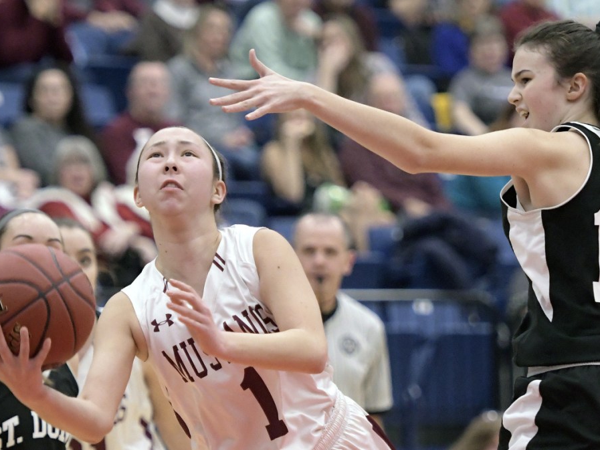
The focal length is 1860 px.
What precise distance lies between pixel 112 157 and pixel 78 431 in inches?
401

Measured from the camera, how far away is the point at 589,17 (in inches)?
269

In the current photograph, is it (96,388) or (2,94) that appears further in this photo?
(2,94)

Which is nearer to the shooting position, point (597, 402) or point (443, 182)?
point (597, 402)

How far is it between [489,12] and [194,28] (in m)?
6.47

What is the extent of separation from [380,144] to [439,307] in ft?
28.7

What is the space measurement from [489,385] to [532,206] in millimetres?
8436

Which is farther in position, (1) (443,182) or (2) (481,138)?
(1) (443,182)

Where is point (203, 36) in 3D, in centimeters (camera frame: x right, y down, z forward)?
(-92, -179, 1758)

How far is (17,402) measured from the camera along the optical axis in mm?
7067

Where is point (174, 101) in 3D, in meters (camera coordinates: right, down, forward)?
(-1.17, -1.14, 17.25)

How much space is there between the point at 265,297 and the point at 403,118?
0.85m

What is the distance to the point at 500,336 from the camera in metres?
14.4

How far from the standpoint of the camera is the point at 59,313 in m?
5.69

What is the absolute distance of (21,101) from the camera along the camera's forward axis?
16.5 meters

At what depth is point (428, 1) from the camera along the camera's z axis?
23719 millimetres

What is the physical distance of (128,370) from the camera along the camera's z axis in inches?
242

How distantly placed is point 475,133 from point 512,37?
4.30m

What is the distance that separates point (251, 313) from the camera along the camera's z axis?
20.9ft

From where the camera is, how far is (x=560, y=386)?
232 inches

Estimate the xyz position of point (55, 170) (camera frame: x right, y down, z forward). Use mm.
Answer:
(-1880, -422, 14295)
